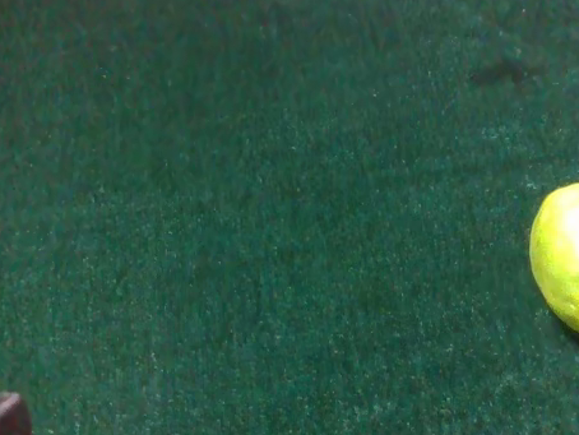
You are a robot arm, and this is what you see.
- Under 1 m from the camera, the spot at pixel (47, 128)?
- yep
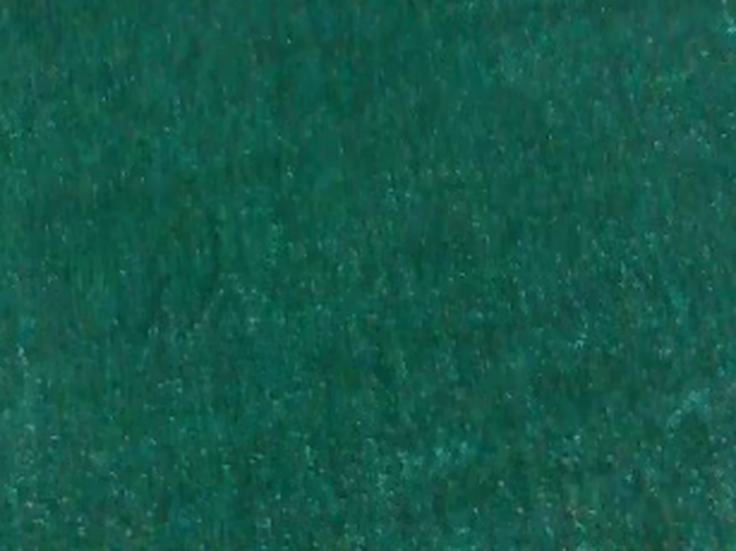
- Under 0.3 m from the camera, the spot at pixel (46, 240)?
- nope
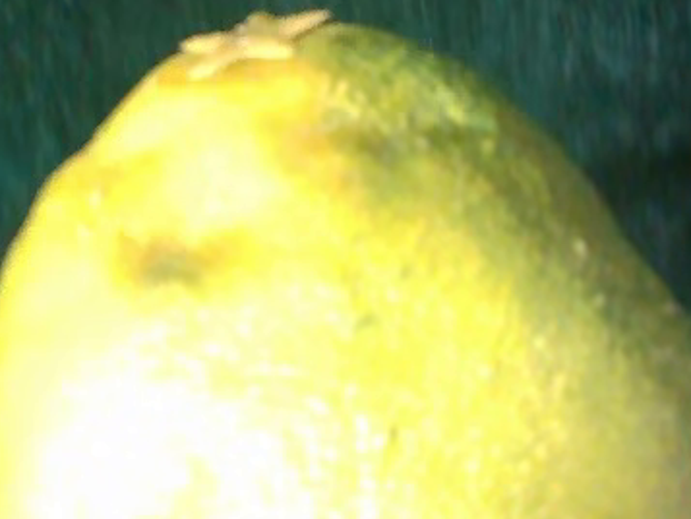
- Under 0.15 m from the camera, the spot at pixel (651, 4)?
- nope
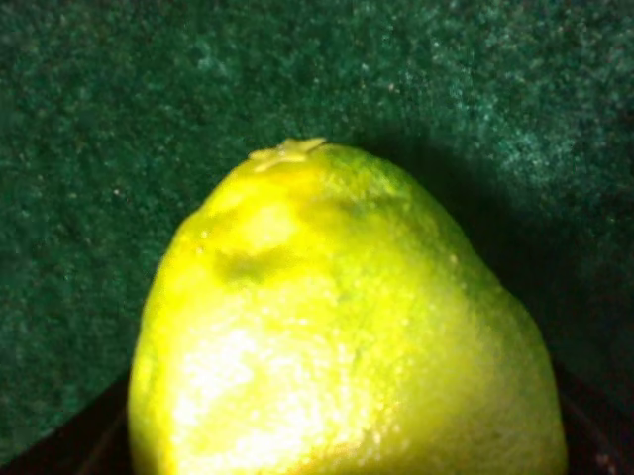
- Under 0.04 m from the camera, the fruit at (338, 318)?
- nope
